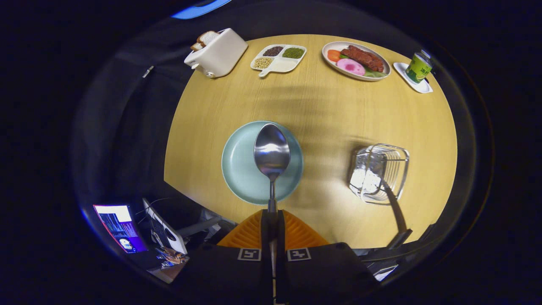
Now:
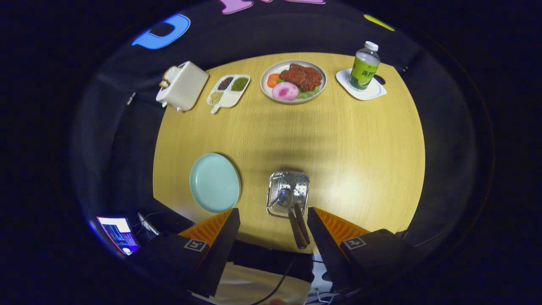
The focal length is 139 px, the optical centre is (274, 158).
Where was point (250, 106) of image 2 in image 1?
[310, 74]
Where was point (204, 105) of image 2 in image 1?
[246, 70]
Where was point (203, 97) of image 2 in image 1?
[244, 63]
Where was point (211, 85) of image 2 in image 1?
[254, 52]
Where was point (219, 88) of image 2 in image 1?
[265, 55]
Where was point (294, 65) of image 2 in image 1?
[353, 47]
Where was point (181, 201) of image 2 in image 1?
[200, 185]
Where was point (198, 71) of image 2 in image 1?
[238, 39]
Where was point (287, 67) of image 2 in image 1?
[346, 47]
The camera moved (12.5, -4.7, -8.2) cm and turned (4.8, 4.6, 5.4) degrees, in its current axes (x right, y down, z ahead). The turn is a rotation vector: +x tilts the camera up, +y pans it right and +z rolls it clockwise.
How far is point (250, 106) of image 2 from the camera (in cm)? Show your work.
Same point in image 1: (310, 74)
Lens distortion: too large to triangulate
Depth ~ 40.4 cm
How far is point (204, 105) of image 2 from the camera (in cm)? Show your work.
Same point in image 1: (246, 70)
Lens distortion: too large to triangulate
Depth ~ 46.7 cm
